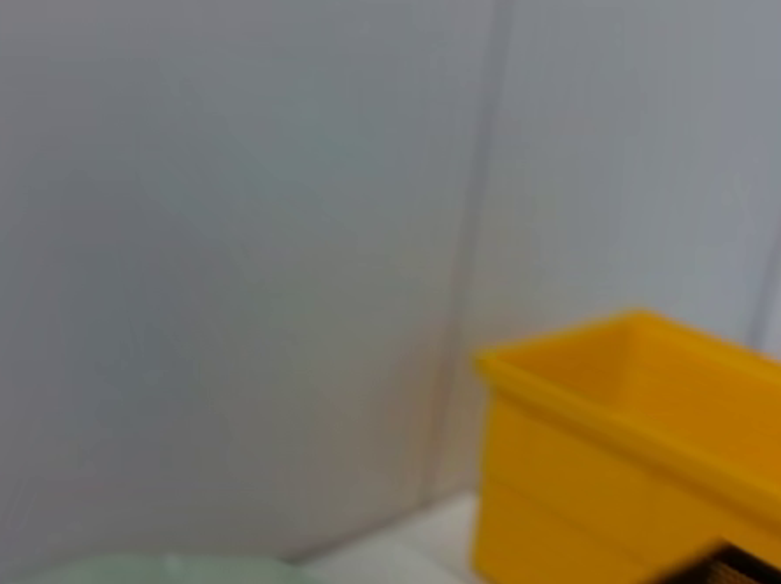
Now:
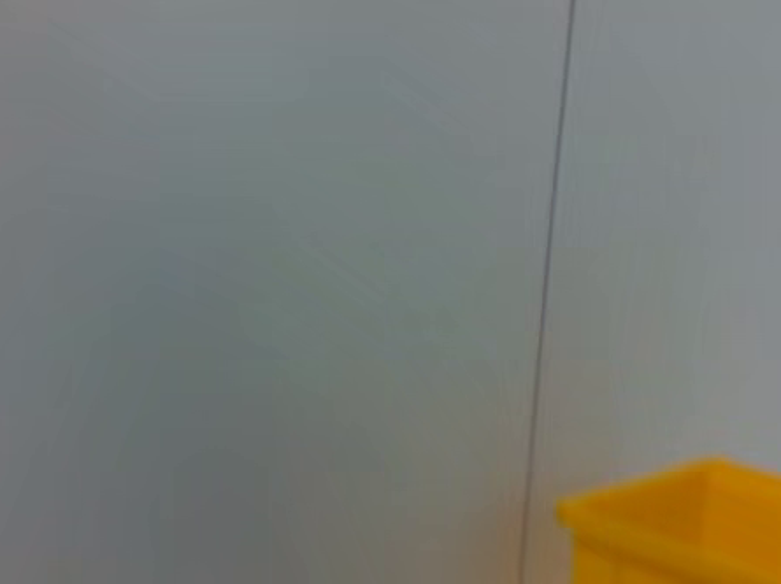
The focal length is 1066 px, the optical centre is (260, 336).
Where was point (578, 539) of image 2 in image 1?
[496, 392]
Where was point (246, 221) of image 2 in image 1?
[158, 44]
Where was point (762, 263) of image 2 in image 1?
[723, 102]
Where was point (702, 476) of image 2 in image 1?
[631, 327]
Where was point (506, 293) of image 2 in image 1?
[448, 131]
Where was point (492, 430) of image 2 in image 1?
[421, 275]
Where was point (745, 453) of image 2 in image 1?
[679, 297]
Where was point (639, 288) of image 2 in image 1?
[592, 127]
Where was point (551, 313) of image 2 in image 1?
[495, 152]
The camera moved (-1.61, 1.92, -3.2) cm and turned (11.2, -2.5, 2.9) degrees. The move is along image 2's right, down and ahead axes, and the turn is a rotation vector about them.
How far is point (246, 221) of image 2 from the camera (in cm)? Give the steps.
Match in image 1: (158, 44)
Lens distortion: small
With the camera's turn undone = (158, 44) rotated by (-11.2, 2.5, -2.9) degrees = (199, 264)
Disparity in x = 199 - 246 = -47 px
Pixels from centre = 199 - 260 = -61 px
Depth = (focal length * move right - pixels from centre * move ahead) / disparity = (1066 * (-1.61) - (-61) * (-3.2)) / (-47) = (-1716.26 - 195.2) / (-47) = -1911.46 / (-47) = 40.7 cm
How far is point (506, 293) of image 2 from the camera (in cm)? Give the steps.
Match in image 1: (448, 131)
Lens distortion: small
With the camera's turn undone = (448, 131) rotated by (-11.2, 2.5, -2.9) degrees = (487, 331)
Disparity in y = 331 - 293 = 38 px
Pixels from centre = 331 - 336 = -5 px
Depth = (focal length * move down - pixels from centre * move ahead) / disparity = (1066 * 1.92 - (-5) * (-3.2)) / 38 = (2046.72 - 16) / 38 = 2030.72 / 38 = 53.4 cm
